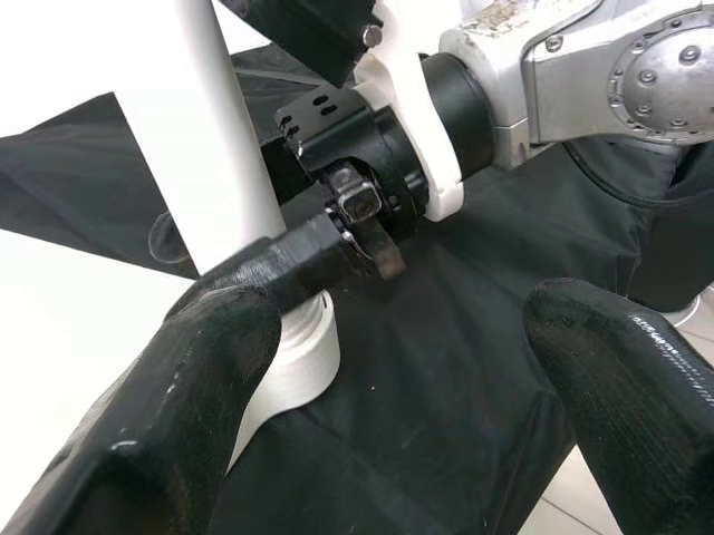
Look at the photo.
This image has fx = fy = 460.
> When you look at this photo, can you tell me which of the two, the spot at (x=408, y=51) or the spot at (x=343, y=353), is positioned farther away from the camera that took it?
spot at (x=343, y=353)
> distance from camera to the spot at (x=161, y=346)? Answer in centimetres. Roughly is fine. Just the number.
7
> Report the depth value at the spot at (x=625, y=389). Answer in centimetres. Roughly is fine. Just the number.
7
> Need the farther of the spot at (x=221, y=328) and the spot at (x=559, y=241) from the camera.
spot at (x=559, y=241)
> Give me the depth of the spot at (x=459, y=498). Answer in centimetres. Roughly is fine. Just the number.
20
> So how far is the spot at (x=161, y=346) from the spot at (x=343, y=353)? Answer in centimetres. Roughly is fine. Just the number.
19
